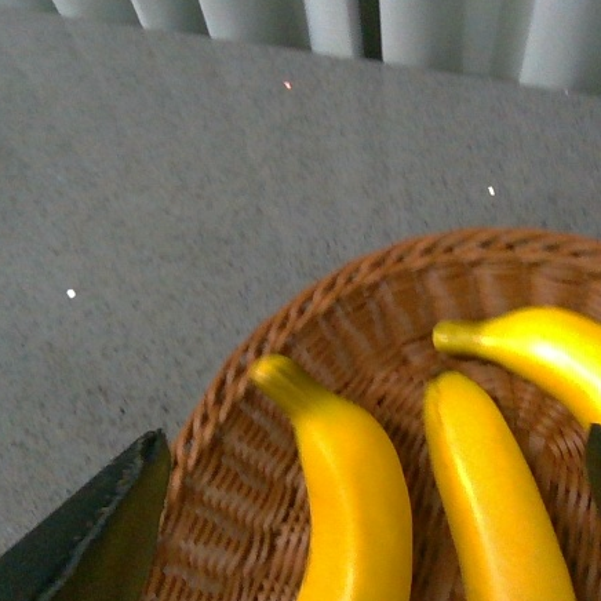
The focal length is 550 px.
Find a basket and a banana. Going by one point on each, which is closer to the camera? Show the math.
Basket: pixel (233, 546), depth: about 24.0 cm
Banana: pixel (512, 560), depth: about 19.0 cm
Compare the depths: 19.0 < 24.0
Answer: banana
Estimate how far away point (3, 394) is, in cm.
33.2
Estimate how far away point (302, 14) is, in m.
0.482
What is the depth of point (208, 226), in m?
0.381
